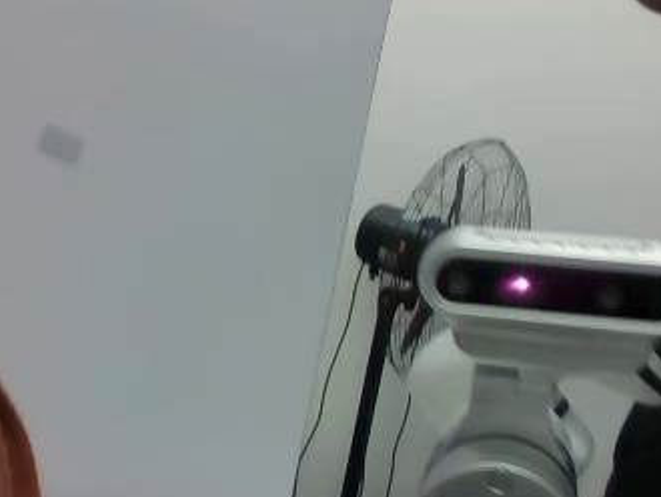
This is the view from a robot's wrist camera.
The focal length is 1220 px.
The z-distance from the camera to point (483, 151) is 271.2 cm.
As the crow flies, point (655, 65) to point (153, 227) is 206.0 cm.
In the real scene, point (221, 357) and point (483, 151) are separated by 196.3 cm, point to point.
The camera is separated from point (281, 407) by 81.1 cm.
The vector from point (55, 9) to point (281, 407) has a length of 30.8 cm.
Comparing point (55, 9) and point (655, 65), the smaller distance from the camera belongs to point (55, 9).
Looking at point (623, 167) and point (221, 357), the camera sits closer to point (221, 357).
